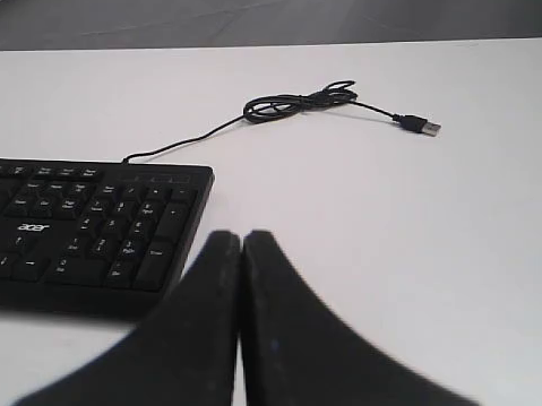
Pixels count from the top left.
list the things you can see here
a black keyboard, a coiled cable with a usb plug, a white table and dark gripper fingers.

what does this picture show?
a black wired keyboard sits on a white table with its cable coiled up behind it, seen from a robot's gripper whose dark fingers poke in at the bottom.

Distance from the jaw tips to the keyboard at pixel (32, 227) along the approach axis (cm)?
Around 25.4 centimetres

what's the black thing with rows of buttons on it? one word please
keyboard

